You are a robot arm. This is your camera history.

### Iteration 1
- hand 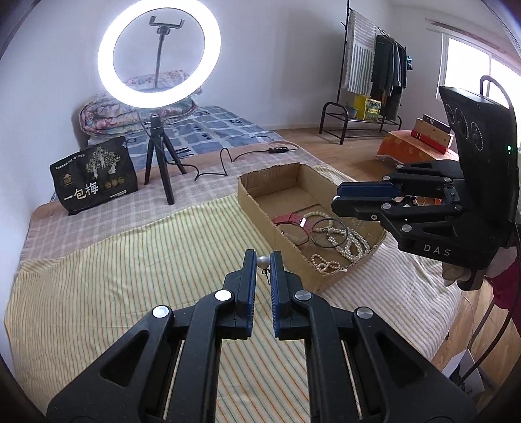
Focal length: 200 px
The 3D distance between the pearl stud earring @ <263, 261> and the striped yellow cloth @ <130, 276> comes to 11 inches.
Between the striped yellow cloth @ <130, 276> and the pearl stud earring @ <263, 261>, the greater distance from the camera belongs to the striped yellow cloth.
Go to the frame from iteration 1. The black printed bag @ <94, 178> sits 14 inches from the camera.

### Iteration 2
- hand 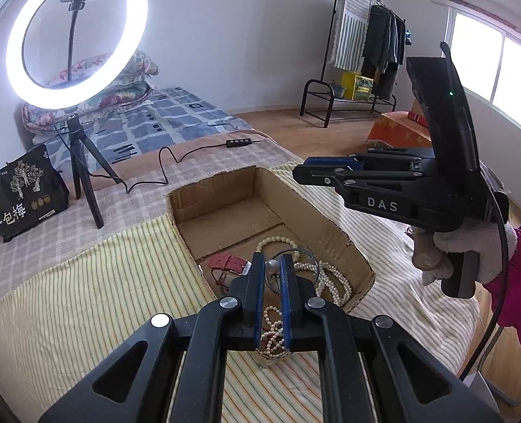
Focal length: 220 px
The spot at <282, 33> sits 57 inches from the camera.
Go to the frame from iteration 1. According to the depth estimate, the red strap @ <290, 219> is 12 inches from the camera.
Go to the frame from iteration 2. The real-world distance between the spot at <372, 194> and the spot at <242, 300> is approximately 4 inches.
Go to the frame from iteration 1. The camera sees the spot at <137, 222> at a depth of 14 inches.
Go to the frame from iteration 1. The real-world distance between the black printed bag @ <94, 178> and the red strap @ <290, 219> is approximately 18 inches.
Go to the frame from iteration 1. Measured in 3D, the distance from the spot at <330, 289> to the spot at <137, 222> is 15 inches.
